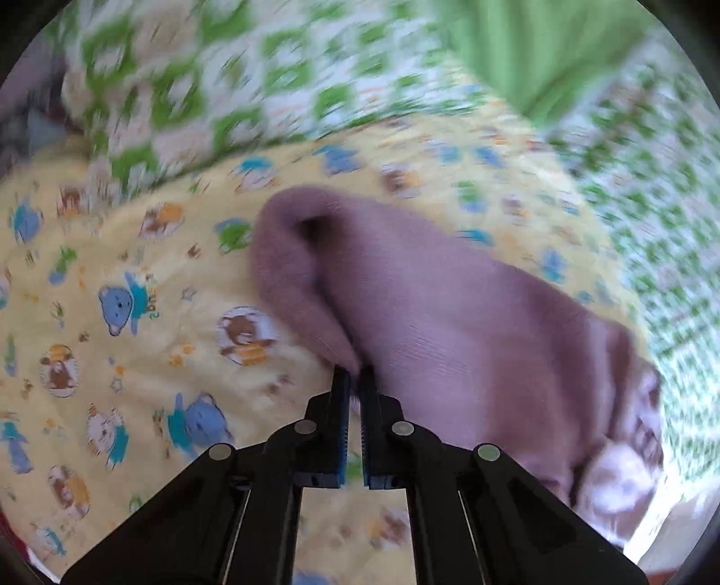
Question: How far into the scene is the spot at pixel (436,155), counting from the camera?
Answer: 0.210 m

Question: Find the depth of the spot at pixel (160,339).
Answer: 0.129 m

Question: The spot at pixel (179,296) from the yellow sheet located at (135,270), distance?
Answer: 0.038 m

